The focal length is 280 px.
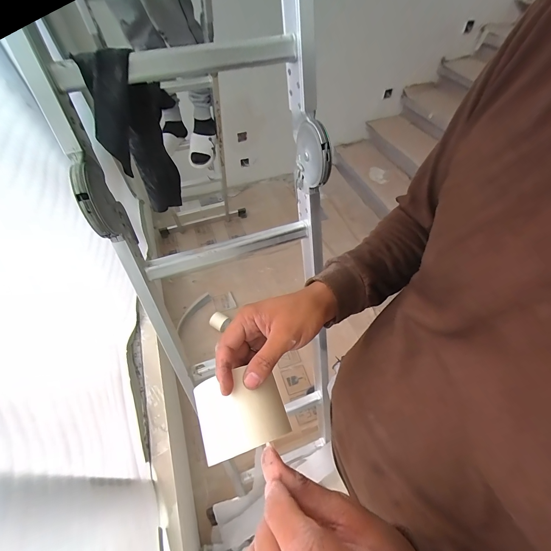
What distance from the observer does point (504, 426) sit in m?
0.181

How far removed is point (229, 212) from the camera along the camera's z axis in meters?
1.845

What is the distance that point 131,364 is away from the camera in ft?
3.580

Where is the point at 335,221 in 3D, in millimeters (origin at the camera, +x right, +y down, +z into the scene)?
(424, -385, 1975)

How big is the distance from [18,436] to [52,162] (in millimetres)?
720

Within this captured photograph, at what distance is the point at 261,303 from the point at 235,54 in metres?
0.325

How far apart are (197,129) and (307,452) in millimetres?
1316

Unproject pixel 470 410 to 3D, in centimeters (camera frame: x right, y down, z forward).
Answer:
(14.5, 10.0, 20.7)

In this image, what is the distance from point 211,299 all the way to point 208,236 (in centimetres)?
58.3

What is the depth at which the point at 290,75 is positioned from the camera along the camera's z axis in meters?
0.421

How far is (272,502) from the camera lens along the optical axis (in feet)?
0.497

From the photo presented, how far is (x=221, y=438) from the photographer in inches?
10.06

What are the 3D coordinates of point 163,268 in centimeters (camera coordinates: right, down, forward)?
(-19.3, -1.2, 47.7)

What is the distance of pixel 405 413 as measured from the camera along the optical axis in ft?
0.830

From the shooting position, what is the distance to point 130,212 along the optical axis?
5.324ft

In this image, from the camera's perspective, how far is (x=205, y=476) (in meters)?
1.071

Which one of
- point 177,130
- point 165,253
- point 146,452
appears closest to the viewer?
point 146,452

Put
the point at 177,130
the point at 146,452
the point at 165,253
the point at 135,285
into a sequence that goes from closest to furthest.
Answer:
the point at 135,285 → the point at 146,452 → the point at 177,130 → the point at 165,253

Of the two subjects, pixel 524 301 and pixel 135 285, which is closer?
pixel 524 301

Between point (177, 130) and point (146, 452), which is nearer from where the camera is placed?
point (146, 452)

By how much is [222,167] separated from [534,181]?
4.613 feet

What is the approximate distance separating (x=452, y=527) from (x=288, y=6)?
0.586m

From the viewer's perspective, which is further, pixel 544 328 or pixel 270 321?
pixel 270 321
